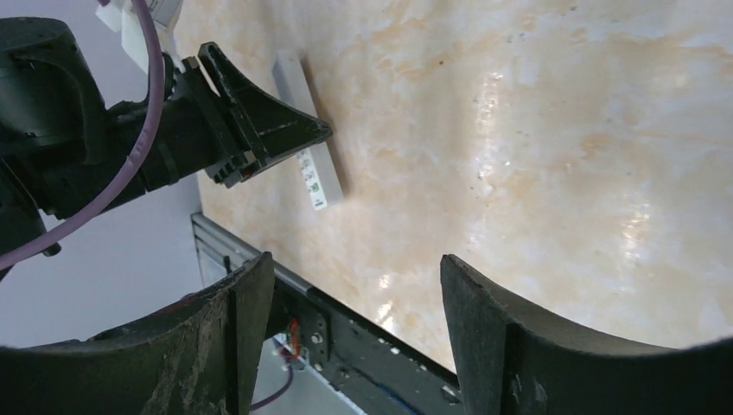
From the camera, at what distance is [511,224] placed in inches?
9.81

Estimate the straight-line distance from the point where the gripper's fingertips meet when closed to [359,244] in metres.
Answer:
0.221

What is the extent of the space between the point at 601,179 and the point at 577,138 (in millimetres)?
26

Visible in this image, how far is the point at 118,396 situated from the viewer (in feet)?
0.179

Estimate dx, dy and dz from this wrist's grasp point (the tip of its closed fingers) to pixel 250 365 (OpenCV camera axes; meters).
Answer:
(-0.033, 0.028, -0.032)

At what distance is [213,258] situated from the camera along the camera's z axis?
26.40 inches

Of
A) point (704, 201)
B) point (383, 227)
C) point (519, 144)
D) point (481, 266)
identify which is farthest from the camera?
point (383, 227)

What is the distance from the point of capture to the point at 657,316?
0.661 ft

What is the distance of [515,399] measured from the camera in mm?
77

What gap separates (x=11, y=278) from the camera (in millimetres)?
542

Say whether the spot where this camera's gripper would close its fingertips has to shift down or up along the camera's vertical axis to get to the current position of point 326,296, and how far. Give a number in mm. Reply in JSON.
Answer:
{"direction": "down", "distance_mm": 82}

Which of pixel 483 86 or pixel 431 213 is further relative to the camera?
pixel 431 213

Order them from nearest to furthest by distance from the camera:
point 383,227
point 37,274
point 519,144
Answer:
point 519,144 → point 383,227 → point 37,274

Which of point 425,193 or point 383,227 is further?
point 383,227

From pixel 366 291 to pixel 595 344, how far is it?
32.3 centimetres

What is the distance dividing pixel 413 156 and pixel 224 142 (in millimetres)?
143

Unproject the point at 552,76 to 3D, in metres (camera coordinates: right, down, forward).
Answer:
(0.104, -0.075, 0.208)

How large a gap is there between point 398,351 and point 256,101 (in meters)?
0.264

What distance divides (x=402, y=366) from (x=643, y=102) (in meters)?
0.295

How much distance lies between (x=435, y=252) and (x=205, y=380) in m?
0.239

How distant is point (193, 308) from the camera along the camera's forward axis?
9.0 centimetres

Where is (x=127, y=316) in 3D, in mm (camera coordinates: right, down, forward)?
(-431, 191, 666)

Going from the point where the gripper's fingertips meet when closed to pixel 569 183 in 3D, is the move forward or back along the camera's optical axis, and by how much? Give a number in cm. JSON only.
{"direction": "forward", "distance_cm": 6.8}

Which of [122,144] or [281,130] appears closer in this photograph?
[122,144]

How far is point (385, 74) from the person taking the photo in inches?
11.50

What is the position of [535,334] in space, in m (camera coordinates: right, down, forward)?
(0.033, 0.025, 0.074)

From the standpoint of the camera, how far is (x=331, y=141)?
14.17 inches
